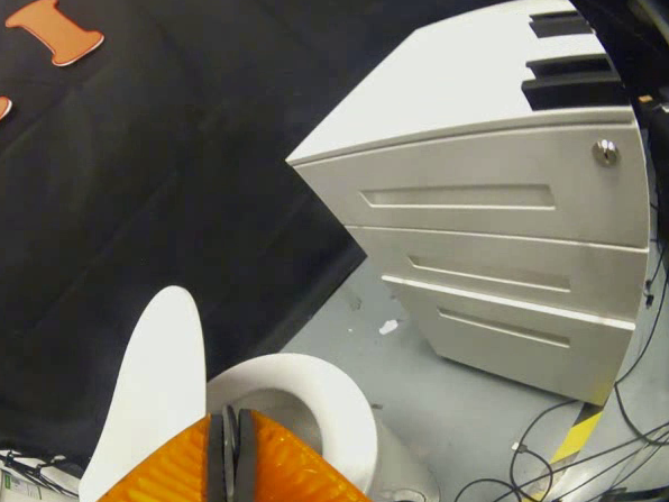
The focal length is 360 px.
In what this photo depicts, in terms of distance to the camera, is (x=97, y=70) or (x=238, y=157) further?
(x=238, y=157)

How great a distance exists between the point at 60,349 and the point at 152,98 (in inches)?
38.11

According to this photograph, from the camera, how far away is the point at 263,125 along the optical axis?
115.8 cm

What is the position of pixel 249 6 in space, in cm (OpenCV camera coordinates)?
(-21.3, -101.1, 98.1)

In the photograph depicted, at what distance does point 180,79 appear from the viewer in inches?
36.99

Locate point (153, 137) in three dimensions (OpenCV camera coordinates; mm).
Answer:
(-517, -400, 932)

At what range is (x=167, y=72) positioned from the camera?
909 mm

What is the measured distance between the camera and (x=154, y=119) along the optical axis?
92.0 cm

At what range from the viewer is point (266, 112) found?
1153 millimetres

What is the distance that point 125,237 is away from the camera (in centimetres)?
93.7

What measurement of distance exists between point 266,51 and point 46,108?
770 millimetres

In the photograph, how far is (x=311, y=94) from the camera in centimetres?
123.3

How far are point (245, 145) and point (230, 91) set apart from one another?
0.221 metres

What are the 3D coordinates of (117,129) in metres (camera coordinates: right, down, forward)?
(-0.600, -0.419, 0.853)

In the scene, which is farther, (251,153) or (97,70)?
(251,153)

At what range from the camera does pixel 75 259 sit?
84.5cm

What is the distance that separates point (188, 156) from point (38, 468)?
1.555 metres

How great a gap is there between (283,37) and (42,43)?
83.0 centimetres

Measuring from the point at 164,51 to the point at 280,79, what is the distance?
421 mm

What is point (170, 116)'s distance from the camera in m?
0.950
